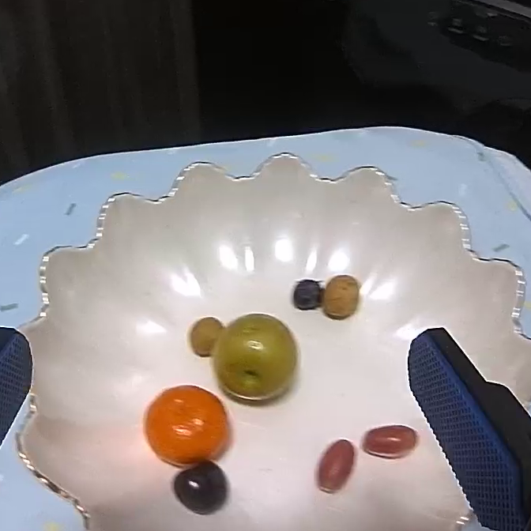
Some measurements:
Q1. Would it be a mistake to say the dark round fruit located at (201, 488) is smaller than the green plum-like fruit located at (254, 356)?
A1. no

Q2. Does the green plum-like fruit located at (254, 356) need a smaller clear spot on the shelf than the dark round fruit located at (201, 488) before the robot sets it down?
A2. no

